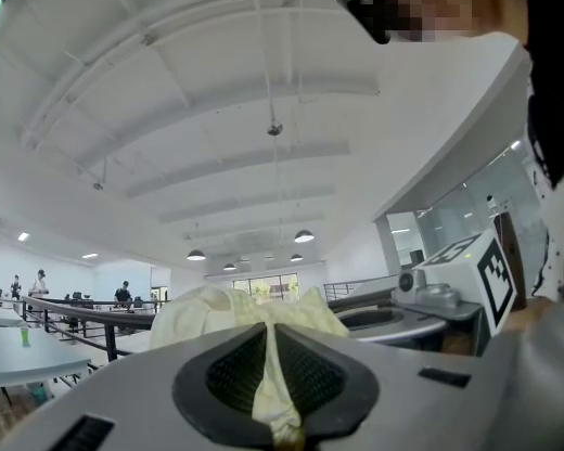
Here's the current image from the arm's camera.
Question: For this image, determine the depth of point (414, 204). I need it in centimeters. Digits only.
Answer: 353.0

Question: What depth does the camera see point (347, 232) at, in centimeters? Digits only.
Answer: 451.7

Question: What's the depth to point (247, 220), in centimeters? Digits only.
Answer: 554.8

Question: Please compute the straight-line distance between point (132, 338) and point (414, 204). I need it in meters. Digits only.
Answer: 8.120

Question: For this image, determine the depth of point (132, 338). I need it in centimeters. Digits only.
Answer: 272.9

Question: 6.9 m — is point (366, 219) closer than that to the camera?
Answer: Yes.

